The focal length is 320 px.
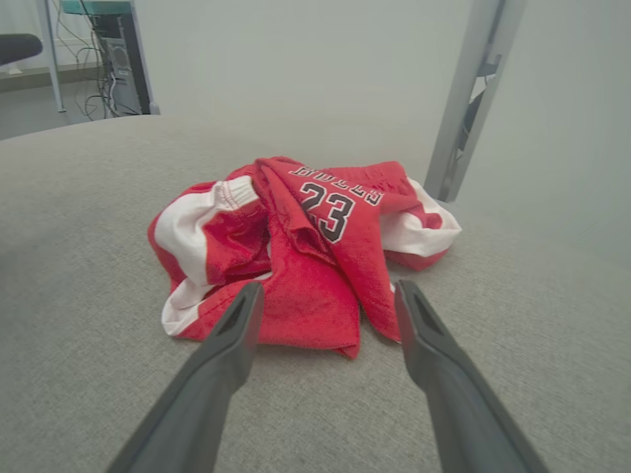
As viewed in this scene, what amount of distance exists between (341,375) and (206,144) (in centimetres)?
38.9

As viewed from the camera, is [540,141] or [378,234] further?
[540,141]

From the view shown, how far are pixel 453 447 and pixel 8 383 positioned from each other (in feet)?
0.73

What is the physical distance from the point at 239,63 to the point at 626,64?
0.76 metres

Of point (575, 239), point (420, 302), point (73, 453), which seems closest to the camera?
point (420, 302)

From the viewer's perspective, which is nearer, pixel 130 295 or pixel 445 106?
pixel 130 295

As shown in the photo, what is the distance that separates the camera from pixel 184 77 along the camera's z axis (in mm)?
989

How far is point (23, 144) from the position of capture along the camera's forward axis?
44.3 cm

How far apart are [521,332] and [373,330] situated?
0.10 m

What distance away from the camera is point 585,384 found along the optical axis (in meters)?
0.17

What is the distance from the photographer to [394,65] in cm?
61.3

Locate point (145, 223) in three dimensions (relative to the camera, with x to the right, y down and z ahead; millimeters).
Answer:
(-141, -11, 275)

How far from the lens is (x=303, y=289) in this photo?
0.548 feet

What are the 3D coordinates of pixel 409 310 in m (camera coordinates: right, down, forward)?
(0.026, 0.021, 0.088)

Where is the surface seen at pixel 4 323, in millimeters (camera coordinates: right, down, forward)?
(-191, 53, 194)

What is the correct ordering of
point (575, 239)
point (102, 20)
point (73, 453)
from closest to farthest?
point (73, 453) < point (575, 239) < point (102, 20)

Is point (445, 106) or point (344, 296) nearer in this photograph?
point (344, 296)

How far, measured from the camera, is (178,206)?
0.18 m

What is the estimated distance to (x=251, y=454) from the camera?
0.449ft

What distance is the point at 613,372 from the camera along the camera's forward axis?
0.579ft

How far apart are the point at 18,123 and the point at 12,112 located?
51 millimetres

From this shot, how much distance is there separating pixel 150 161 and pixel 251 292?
35.0cm

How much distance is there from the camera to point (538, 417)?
15.0 cm
